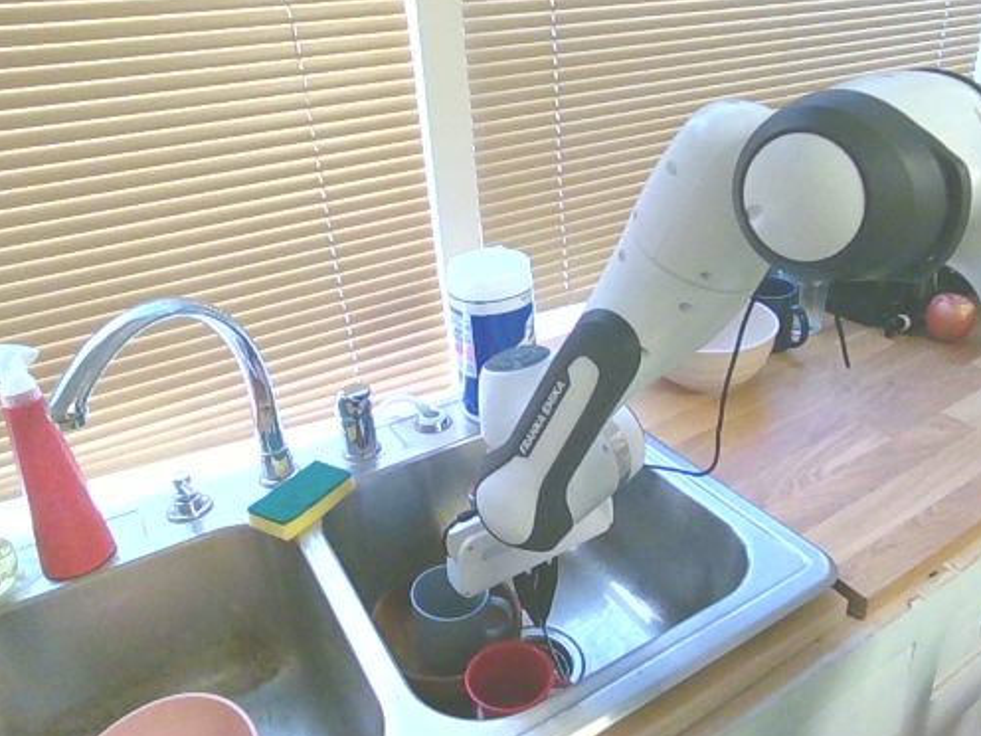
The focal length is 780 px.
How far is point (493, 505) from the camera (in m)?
0.666
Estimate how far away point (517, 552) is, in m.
0.836
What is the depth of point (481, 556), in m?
0.814
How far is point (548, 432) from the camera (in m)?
0.620
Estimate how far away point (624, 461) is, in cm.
71.7
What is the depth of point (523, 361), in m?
0.758
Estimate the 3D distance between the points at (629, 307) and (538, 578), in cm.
43.9
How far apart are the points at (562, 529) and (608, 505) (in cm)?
23.9
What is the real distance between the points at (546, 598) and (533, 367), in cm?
31.1
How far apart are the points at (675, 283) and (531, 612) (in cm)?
50.3
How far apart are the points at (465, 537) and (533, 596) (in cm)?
13.9
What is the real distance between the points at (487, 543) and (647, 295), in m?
0.375
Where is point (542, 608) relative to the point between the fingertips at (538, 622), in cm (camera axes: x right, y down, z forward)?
0.4, -2.3, -1.8
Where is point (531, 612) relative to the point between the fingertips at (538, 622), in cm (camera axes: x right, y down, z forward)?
-0.9, -2.2, -2.5
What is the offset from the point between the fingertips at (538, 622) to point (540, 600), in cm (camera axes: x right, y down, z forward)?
0.2, -3.3, -2.0
